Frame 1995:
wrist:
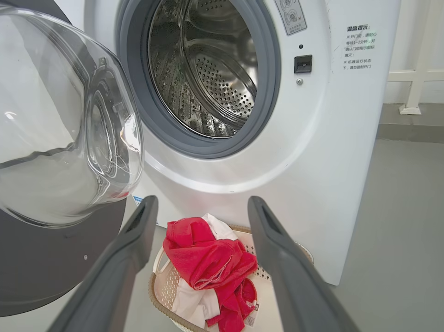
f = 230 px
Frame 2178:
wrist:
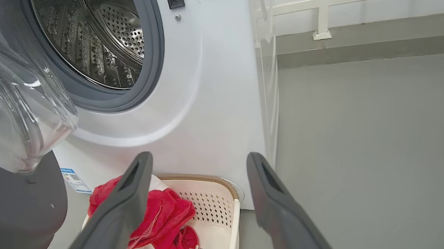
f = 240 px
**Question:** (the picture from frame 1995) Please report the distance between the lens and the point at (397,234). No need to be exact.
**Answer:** 61 centimeters.

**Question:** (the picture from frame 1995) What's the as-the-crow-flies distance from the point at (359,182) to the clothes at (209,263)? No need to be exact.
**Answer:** 27 centimeters.

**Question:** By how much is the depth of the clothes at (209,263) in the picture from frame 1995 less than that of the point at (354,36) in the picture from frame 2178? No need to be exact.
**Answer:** 65 centimeters.

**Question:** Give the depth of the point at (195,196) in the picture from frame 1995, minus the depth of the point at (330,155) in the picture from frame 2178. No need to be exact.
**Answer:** -11 centimeters.

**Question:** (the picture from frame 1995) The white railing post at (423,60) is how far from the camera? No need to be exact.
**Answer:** 88 centimeters.

